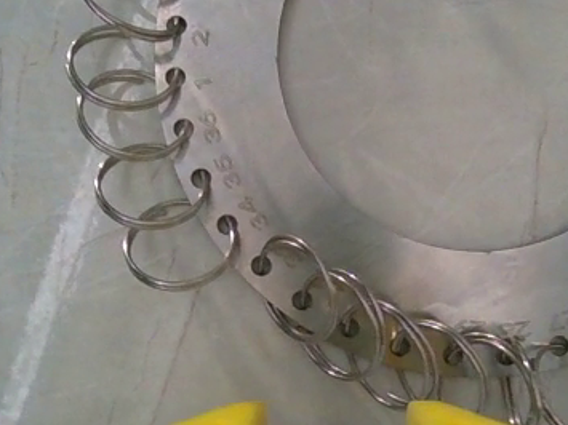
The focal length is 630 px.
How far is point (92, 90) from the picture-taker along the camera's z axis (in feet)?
0.463

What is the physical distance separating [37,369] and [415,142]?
9.5 centimetres

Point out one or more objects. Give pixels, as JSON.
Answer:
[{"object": "split rings", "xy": [151, 222]}, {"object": "keyring", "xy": [495, 286]}]

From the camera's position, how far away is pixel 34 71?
143mm

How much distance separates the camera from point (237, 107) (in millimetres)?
139

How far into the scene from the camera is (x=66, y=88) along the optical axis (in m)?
0.142

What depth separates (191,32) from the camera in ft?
0.463

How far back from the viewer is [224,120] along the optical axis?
13.9cm

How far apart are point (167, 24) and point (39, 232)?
5.4cm

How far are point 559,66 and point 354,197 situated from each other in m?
0.055

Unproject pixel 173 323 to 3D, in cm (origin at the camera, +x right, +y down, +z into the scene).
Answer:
(-2.3, 2.4, 13.7)

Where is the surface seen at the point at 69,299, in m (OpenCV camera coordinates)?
(-0.046, 0.019, 0.139)

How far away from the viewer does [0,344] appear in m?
0.139

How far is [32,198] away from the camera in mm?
141

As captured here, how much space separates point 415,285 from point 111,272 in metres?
0.066
